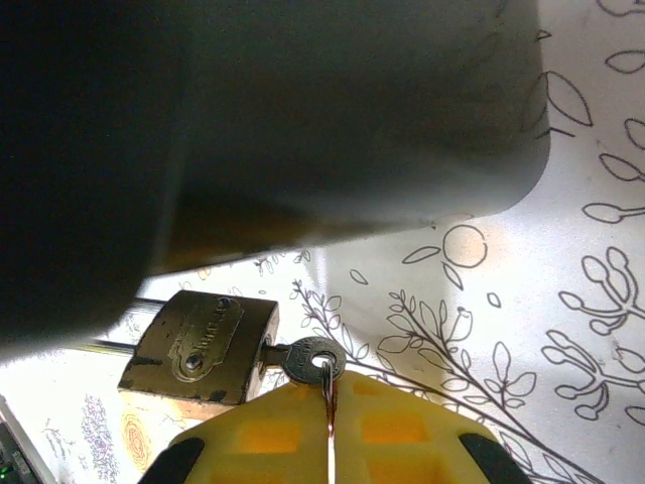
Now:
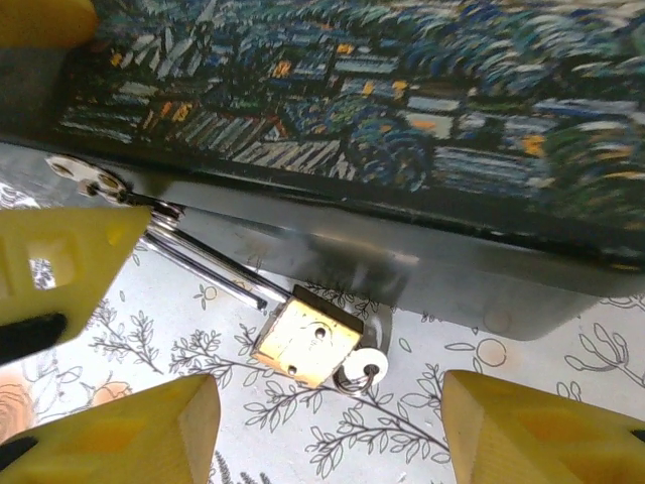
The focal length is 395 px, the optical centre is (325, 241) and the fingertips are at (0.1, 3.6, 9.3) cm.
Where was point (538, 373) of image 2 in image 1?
[542, 255]
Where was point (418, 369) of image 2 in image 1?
[383, 304]
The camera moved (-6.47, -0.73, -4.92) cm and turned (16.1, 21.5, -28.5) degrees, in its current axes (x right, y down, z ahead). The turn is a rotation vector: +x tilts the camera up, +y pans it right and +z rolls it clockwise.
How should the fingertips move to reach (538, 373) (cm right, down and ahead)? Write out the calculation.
Match in image 1: (542, 255)
Lens distortion: small
Corrected for the turn = (542, 255) rotated by (-16.1, -21.5, 28.5) degrees = (332, 424)
Parallax in x = 332 - 538 = -206 px
Pixels from centre = 332 - 325 = 7 px
Depth = (focal length * move right - pixels from centre * move ahead) / parallax = (395 * (-6.47) - 7 * (-4.92)) / (-206) = (-2555.65 - (-34.44)) / (-206) = -2521.21 / (-206) = 12.2 cm
Right of the camera = (x - centre x) * depth / focal length = (538 - 325) * 12.2 / 395 = 6.6 cm
Down from the camera = (y - centre y) * depth / focal length = (373 - 241) * 12.2 / 395 = 4.1 cm
From the fingertips = (right, down, depth) - fingertips = (6.6, 4.1, 12.2) - (0.1, 3.6, 9.3) = (6.5, 0.5, 2.9) cm
Is that point where the fingertips would close? no
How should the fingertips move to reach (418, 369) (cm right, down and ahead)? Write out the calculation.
Match in image 1: (383, 304)
Lens distortion: small
Corrected for the turn = (383, 304) rotated by (-16.1, -21.5, 28.5) degrees = (163, 411)
Parallax in x = 163 - 418 = -255 px
Pixels from centre = 163 - 325 = -162 px
Depth = (focal length * move right - pixels from centre * move ahead) / parallax = (395 * (-6.47) - (-162) * (-4.92)) / (-255) = (-2555.65 - 797.04) / (-255) = -3352.69 / (-255) = 13.1 cm
Right of the camera = (x - centre x) * depth / focal length = (418 - 325) * 13.1 / 395 = 3.1 cm
Down from the camera = (y - centre y) * depth / focal length = (369 - 241) * 13.1 / 395 = 4.2 cm
From the fingertips = (right, down, depth) - fingertips = (3.1, 4.2, 13.1) - (0.1, 3.6, 9.3) = (3.0, 0.6, 3.8) cm
Is that point where the fingertips would close? no
